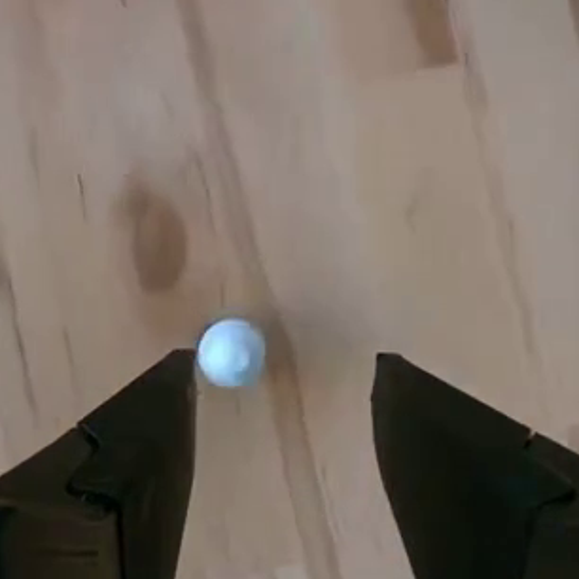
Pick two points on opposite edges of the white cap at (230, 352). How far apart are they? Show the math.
True span ≈ 1.7 cm
Edges: (230, 318), (230, 386)
Span in the image = 386 − 318 = 68 px
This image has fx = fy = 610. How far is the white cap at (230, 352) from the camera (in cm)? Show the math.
Depth = focal length × true span ÷ span in the image = 610 × 1.7 ÷ 68 = 15.2 cm
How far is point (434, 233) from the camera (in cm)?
19.9
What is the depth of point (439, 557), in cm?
7.7
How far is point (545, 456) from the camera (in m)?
0.07
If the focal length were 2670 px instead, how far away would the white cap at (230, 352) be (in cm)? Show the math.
Depth = focal length × true span ÷ span in the image = 2670 × 1.7 ÷ 68 = 66.8 cm
